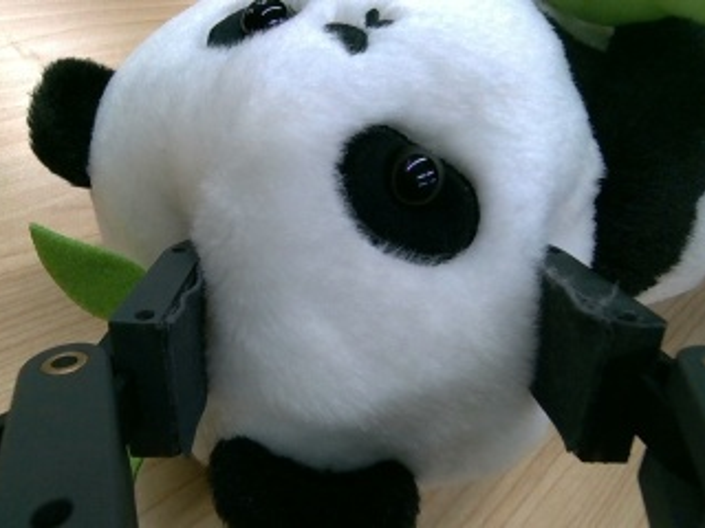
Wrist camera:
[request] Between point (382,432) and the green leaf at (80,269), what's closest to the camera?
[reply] Point (382,432).
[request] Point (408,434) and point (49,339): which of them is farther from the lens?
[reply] Point (49,339).
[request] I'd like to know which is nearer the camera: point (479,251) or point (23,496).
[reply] Point (23,496).
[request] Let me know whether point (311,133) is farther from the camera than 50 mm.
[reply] Yes.
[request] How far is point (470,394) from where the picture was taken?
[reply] Around 77 mm.
